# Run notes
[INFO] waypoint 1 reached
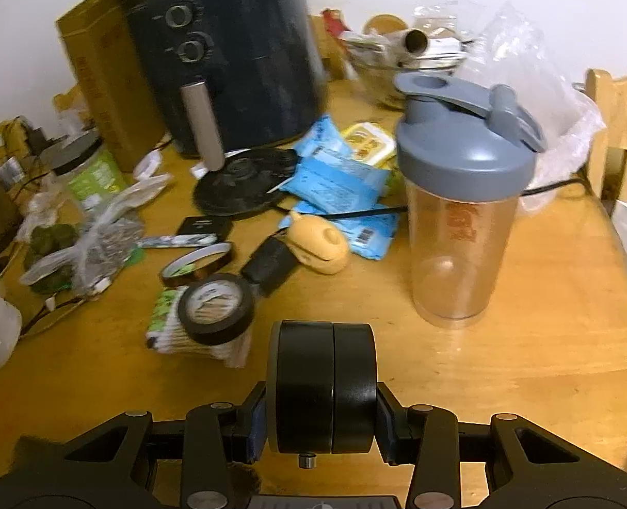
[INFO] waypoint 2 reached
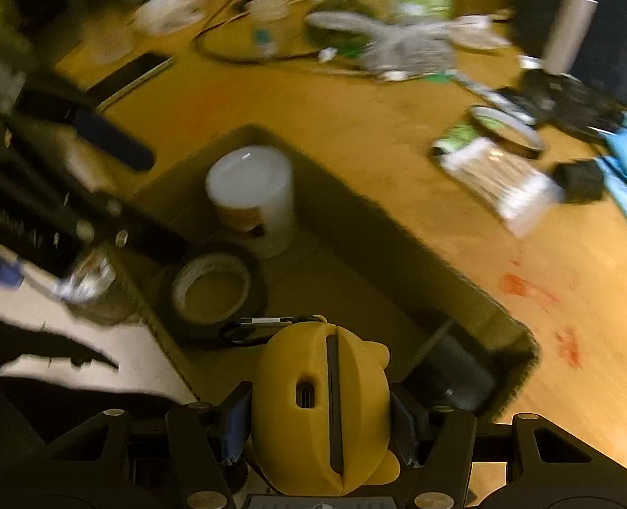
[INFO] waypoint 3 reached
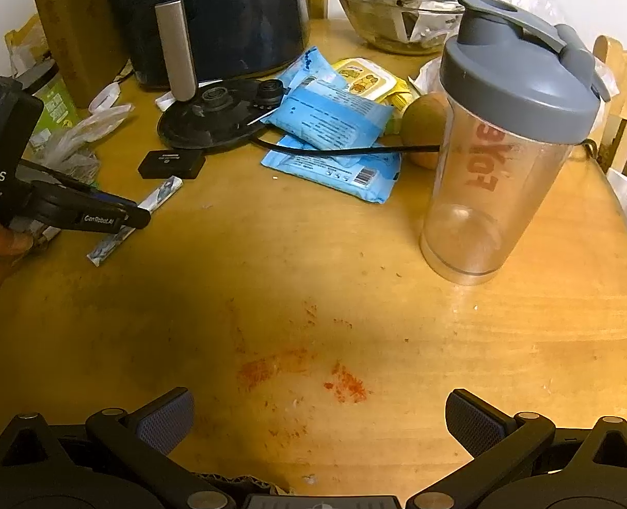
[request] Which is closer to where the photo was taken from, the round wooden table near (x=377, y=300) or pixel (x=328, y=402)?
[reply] pixel (x=328, y=402)
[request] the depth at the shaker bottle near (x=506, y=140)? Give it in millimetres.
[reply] 171
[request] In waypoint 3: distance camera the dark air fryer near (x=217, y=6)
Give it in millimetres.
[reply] 385
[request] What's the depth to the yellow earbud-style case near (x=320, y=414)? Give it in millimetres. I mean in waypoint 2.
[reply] 96
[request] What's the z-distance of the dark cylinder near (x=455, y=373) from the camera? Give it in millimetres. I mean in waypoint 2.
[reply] 169
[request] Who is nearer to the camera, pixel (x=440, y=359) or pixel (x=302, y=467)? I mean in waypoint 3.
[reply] pixel (x=302, y=467)
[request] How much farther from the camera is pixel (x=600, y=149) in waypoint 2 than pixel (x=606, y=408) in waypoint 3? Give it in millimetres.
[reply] 130
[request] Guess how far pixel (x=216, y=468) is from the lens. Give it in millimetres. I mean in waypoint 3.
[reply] 213
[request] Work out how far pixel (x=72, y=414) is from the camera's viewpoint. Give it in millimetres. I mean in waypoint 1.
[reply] 320
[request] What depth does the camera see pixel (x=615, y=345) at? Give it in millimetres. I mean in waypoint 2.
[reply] 225
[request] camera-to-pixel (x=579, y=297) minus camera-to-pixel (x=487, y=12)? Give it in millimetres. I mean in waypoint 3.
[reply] 127
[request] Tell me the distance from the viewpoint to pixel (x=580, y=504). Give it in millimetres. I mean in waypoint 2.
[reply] 44
